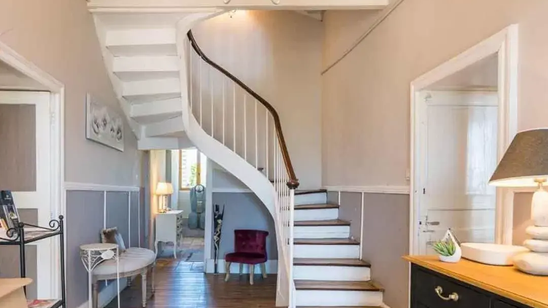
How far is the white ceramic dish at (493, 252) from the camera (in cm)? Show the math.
Edge pixels: (460, 244), (526, 249)
Physical size ≈ 30.5 cm
Size in the image = sqrt((526 - 460)^2 + (249 - 244)^2) = 66 px
Focal length ≈ 390 px
Depth = focal length * physical size / size in the image = 390 * 30.5 / 66 = 180.2 cm
